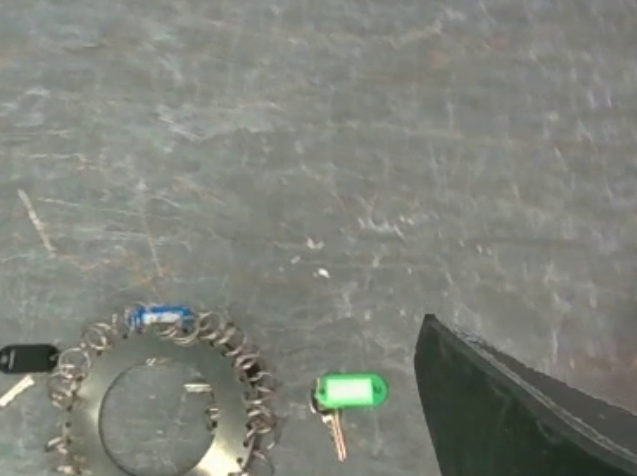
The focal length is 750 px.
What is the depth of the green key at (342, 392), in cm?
53.1
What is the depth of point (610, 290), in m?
0.532
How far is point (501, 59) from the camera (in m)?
0.614
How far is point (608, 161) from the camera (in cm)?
57.0
